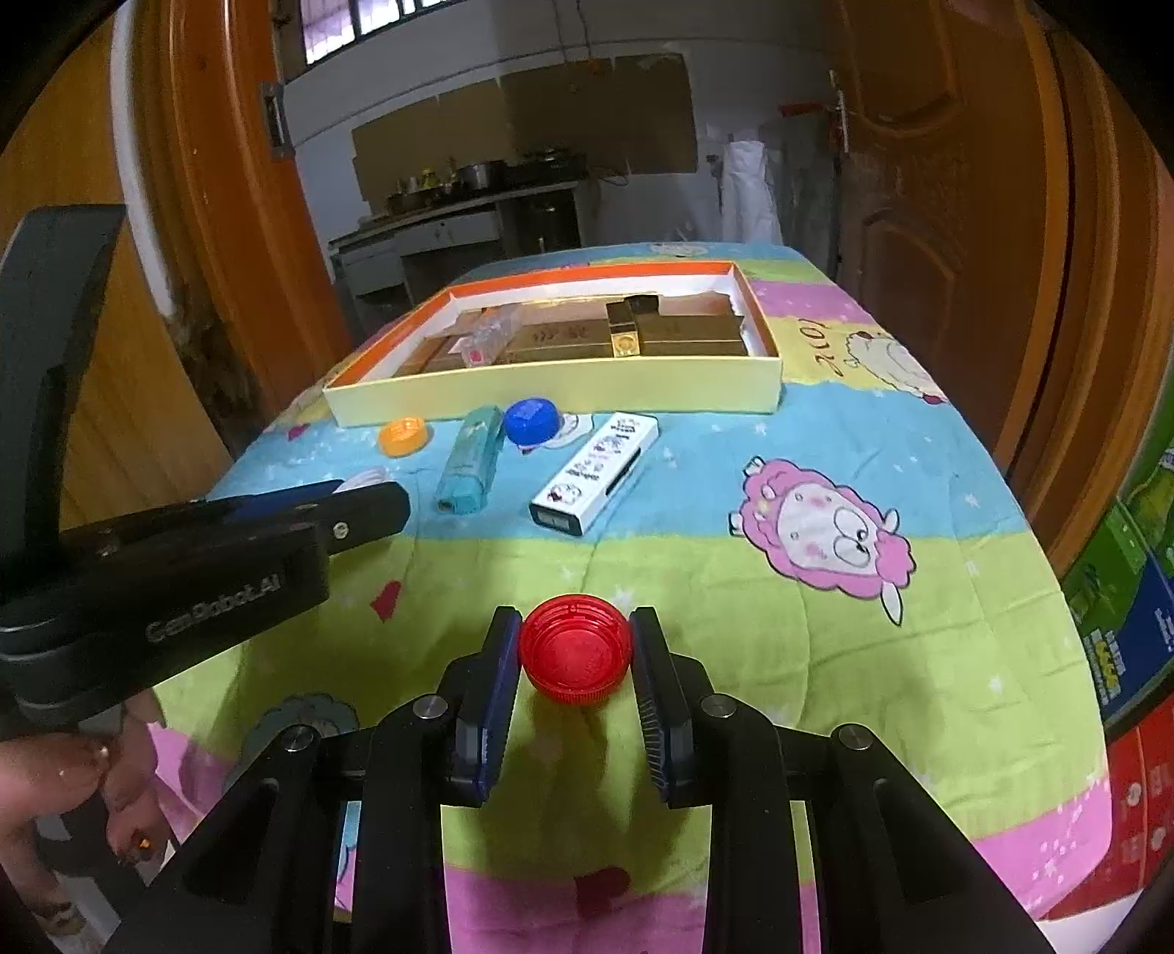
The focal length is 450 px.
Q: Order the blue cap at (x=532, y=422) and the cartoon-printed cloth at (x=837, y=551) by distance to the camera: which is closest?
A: The cartoon-printed cloth.
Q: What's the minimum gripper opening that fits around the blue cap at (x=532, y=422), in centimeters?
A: Around 3.1 cm.
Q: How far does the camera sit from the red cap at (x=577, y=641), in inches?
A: Around 4.5 in.
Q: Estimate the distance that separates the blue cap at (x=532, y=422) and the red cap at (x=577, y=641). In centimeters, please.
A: Around 15.0 cm.
